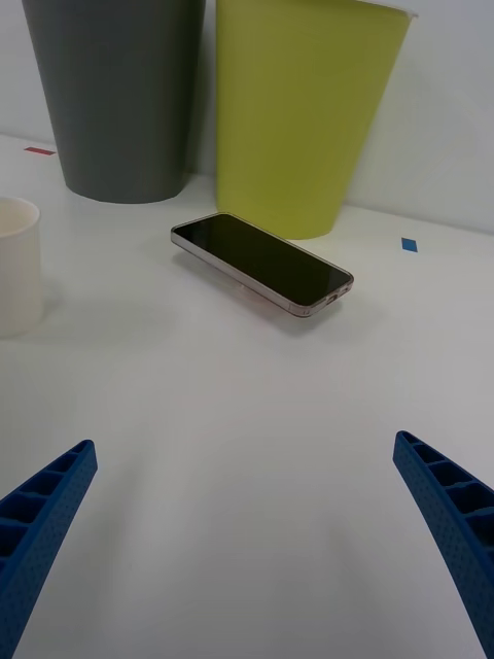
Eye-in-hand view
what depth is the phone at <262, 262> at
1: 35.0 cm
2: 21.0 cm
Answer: 1
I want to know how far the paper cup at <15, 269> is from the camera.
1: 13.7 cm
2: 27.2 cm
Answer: 2
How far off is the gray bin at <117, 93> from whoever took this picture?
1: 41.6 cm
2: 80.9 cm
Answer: 1
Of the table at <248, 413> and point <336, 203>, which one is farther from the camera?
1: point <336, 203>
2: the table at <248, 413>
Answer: 1
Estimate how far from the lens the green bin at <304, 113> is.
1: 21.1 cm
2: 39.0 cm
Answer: 2
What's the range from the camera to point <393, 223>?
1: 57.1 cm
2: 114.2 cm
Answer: 1
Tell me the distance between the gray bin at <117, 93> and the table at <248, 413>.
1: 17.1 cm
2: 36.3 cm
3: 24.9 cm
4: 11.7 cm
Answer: 2
